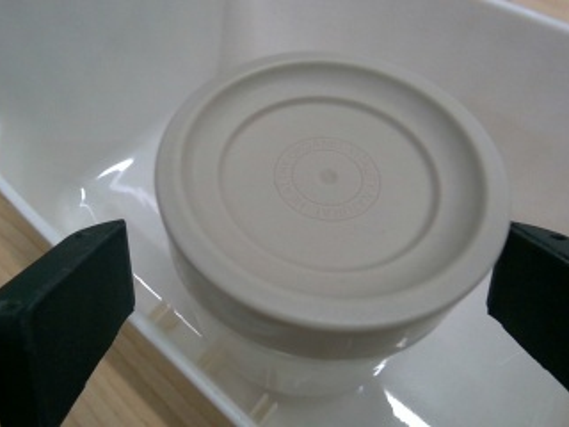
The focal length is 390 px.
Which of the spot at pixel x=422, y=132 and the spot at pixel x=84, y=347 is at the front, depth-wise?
The spot at pixel x=84, y=347.

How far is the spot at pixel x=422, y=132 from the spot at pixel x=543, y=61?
6.6cm.

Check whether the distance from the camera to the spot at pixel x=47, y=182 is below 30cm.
Yes.

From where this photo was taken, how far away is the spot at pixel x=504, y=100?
14.3cm.

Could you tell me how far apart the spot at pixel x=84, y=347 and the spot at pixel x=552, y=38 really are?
15.5cm.

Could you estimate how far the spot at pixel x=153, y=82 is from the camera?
18.9cm.

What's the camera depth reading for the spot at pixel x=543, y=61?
12.8cm.

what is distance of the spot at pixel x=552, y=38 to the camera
12.3cm.

